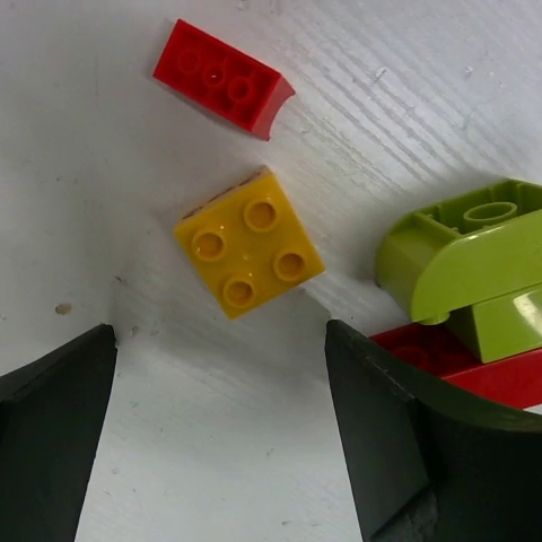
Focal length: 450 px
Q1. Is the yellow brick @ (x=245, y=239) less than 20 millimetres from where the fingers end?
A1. No

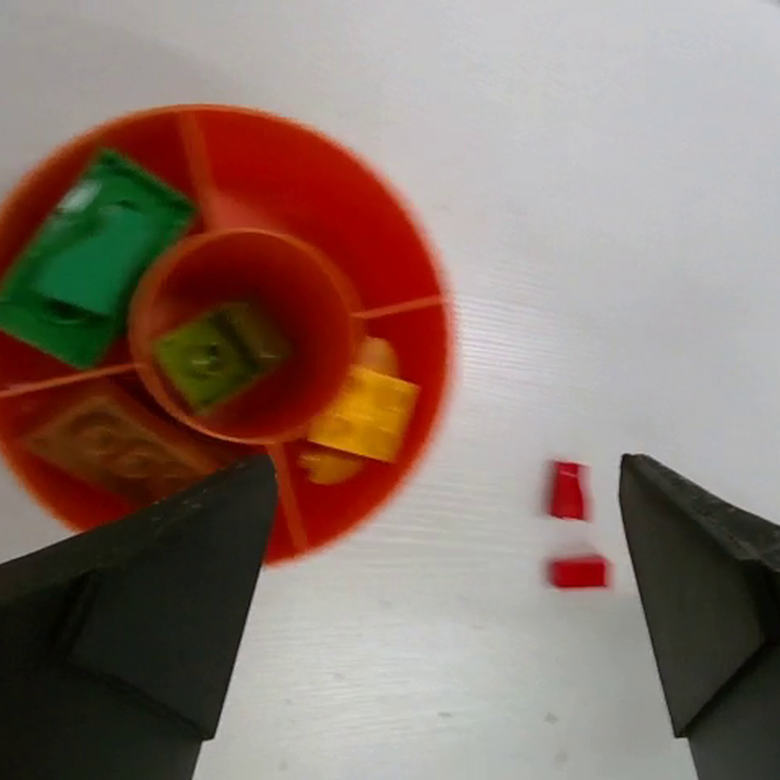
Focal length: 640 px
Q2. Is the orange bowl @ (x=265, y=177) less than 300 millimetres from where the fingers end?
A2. Yes

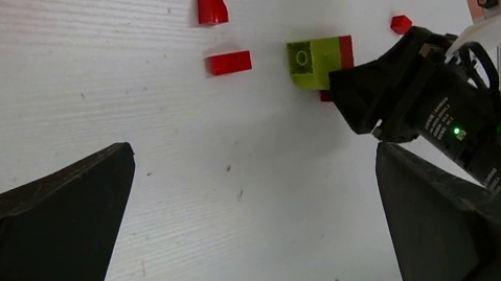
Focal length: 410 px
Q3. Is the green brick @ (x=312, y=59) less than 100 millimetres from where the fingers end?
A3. No

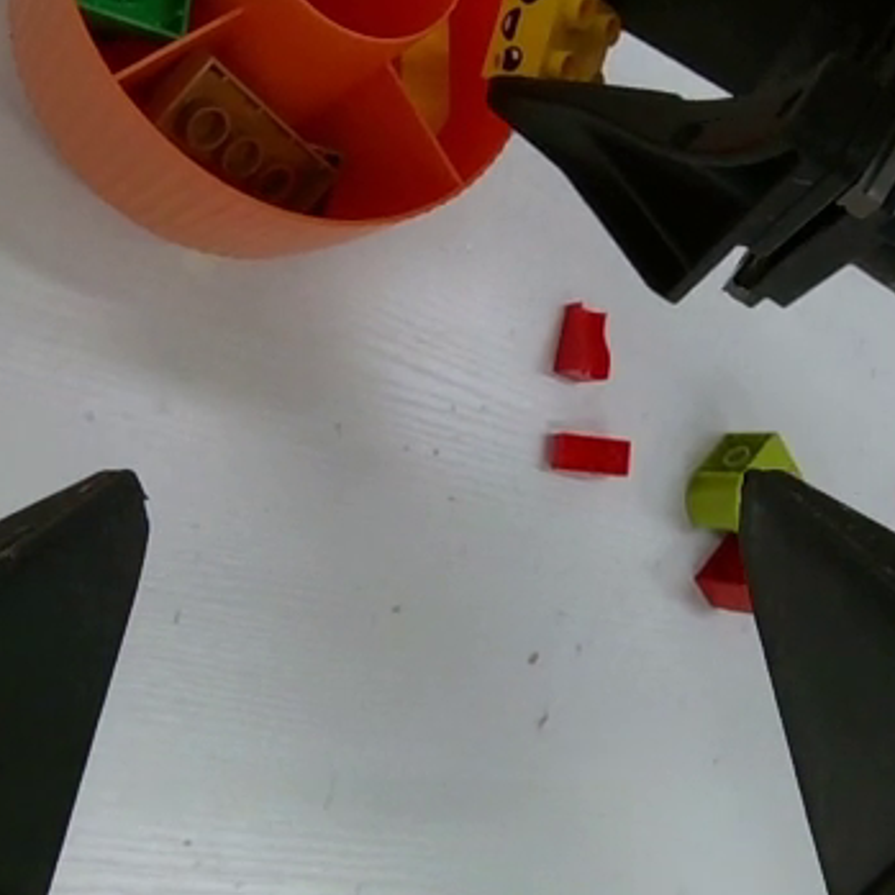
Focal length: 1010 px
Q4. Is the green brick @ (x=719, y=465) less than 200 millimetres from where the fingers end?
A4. No

